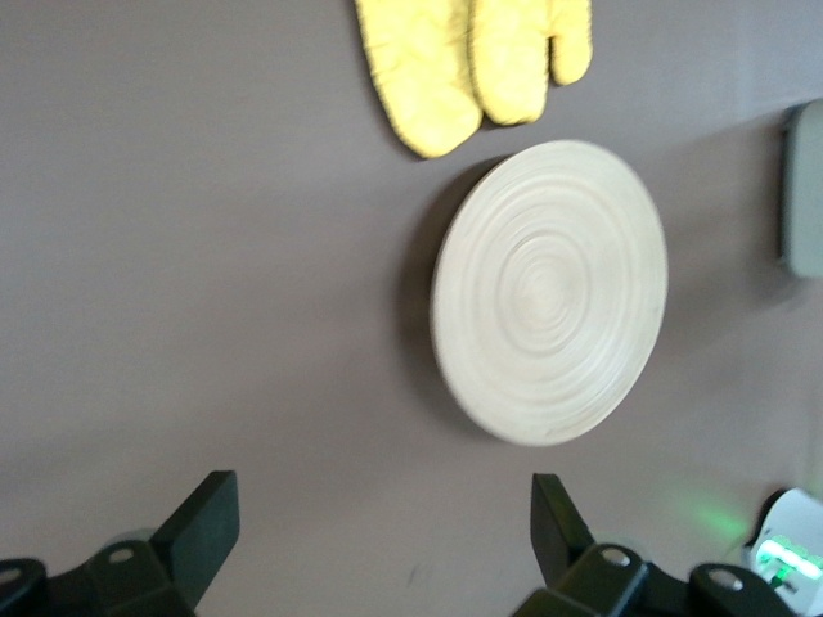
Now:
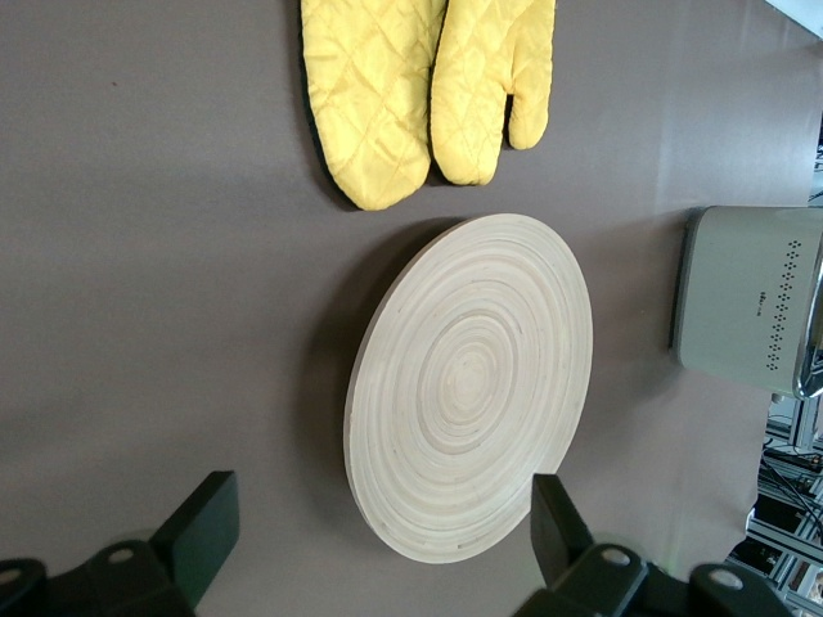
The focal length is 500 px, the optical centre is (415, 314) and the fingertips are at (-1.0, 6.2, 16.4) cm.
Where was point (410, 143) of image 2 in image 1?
[461, 97]
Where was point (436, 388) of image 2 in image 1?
[512, 302]
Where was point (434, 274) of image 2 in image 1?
[493, 203]
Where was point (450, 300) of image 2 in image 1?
[513, 224]
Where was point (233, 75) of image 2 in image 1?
[318, 74]
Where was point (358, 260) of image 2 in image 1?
[431, 200]
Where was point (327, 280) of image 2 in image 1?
[407, 221]
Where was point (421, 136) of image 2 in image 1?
[469, 90]
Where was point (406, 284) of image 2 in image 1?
[468, 214]
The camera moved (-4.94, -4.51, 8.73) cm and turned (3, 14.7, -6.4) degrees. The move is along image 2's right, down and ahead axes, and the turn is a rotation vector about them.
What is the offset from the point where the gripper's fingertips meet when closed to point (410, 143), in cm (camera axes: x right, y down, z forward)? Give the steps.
Match in image 1: (461, 97)
Lens distortion: small
With the camera's turn undone = (461, 97) rotated by (-3, -14.7, 6.4) degrees = (355, 126)
Parallax in x = 355 − 410 = -55 px
Pixels from centre = 355 − 415 = -60 px
Depth = (focal length × move right − pixels from centre × move ahead) ÷ parallax = (500 × (-4.94) − (-60) × 8.73) ÷ (-55) = (-2470 − (-523.8)) ÷ (-55) = -1946.2 ÷ (-55) = 35.4 cm
Right of the camera = (x − centre x) × depth ÷ focal length = (410 − 415) × 35.4 ÷ 500 = -0.4 cm
Down from the camera = (y − centre y) × depth ÷ focal length = (143 − 314) × 35.4 ÷ 500 = -12.1 cm
Offset = (right, down, depth) − fingertips = (-0.4, -12.1, 35.4) − (-1.0, 6.2, 16.4) = (0.6, -18.3, 19.0) cm
Is that point where the fingertips would close? no
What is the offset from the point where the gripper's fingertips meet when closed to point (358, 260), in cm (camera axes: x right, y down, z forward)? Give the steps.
Match in image 1: (431, 200)
Lens distortion: small
With the camera's turn undone = (431, 200) rotated by (-3, -14.7, 6.4) degrees = (313, 220)
Parallax in x = 313 − 358 = -45 px
Pixels from centre = 313 − 415 = -102 px
Depth = (focal length × move right − pixels from centre × move ahead) ÷ parallax = (500 × (-4.94) − (-102) × 8.73) ÷ (-45) = (-2470 − (-890.46)) ÷ (-45) = -1579.54 ÷ (-45) = 35.1 cm
Right of the camera = (x − centre x) × depth ÷ focal length = (358 − 415) × 35.1 ÷ 500 = -4.0 cm
Down from the camera = (y − centre y) × depth ÷ focal length = (260 − 314) × 35.1 ÷ 500 = -3.8 cm
Offset = (right, down, depth) − fingertips = (-4.0, -3.8, 35.1) − (-1.0, 6.2, 16.4) = (-3.0, -10.0, 18.7) cm
Is that point where the fingertips would close? no
